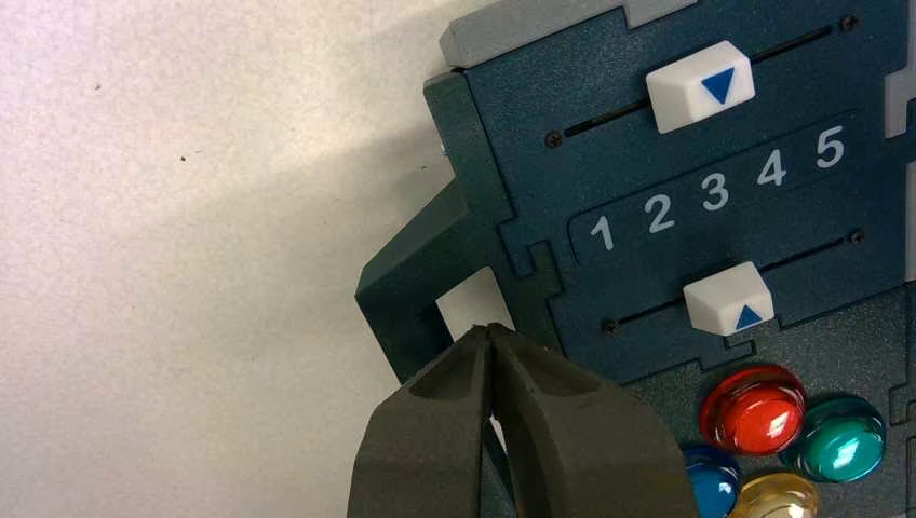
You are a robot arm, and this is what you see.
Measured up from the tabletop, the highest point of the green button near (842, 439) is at 98 millimeters.
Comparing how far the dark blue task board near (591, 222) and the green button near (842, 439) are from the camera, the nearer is the dark blue task board.
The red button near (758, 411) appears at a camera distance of 138 millimeters.
